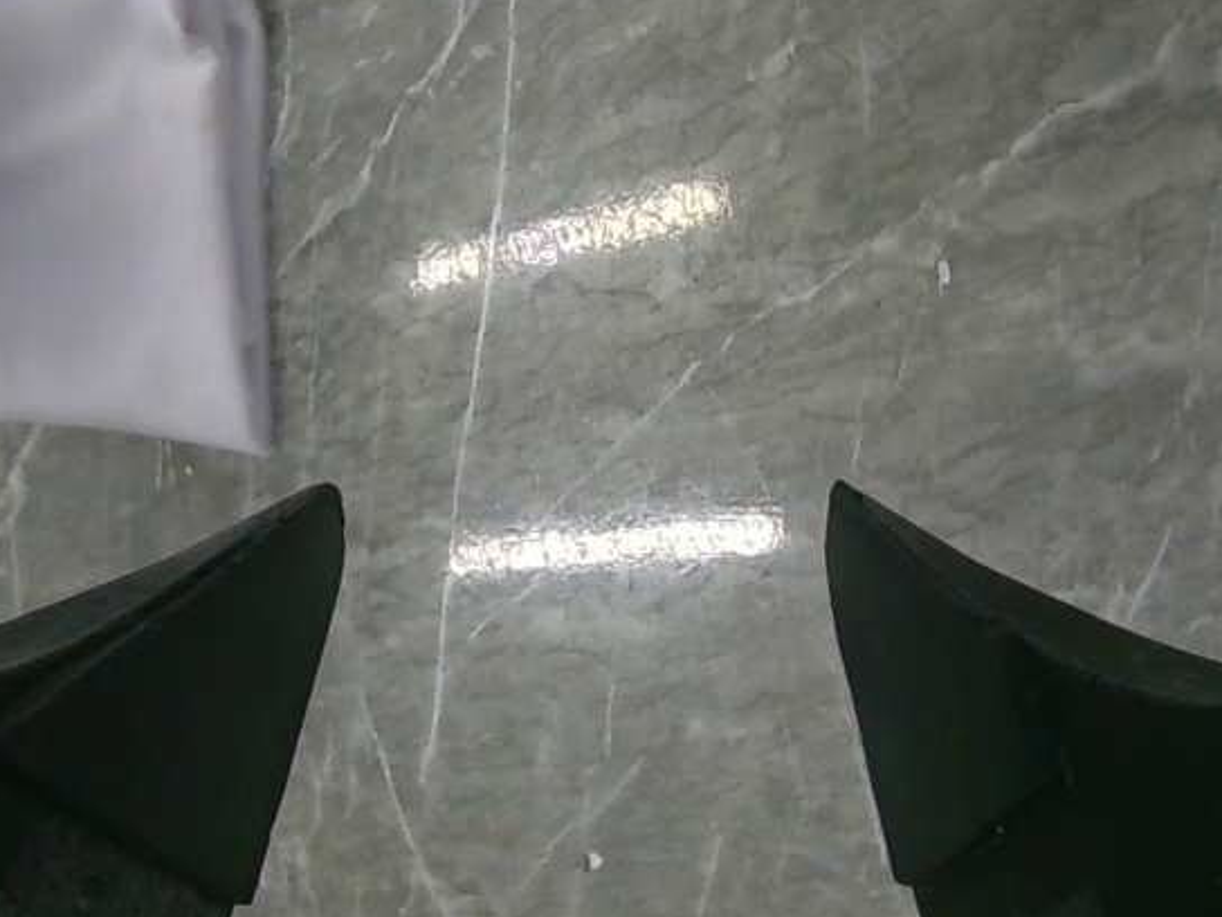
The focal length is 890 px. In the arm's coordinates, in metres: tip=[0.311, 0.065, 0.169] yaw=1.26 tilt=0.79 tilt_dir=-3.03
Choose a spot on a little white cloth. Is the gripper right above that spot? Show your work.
Little white cloth: pixel (70, 259)
Where the gripper would land: (782, 383)
Error right in the picture ≈ -0.288 m
Error up in the picture ≈ 0.041 m
Picture right, in the arm's axes = (cos(yaw), sin(yaw)) = (cos(1.26), sin(1.26)) = (0.306, 0.952)
Picture up, in the arm's axes = (-sin(yaw), cos(yaw)) = (-0.952, 0.306)
Move = error right × picture right + error up × picture up = -0.288 × (0.306, 0.952) + 0.041 × (-0.952, 0.306) = (-0.127, -0.262) m
Target = tip + move = (0.311, 0.065) + (-0.127, -0.262) = (0.184, -0.197) m
Distance to move = √((-0.127)² + (-0.262)²) = 0.291 m
Lined up (within 0.02 m)? 0.291 ≥ 0.02, so no
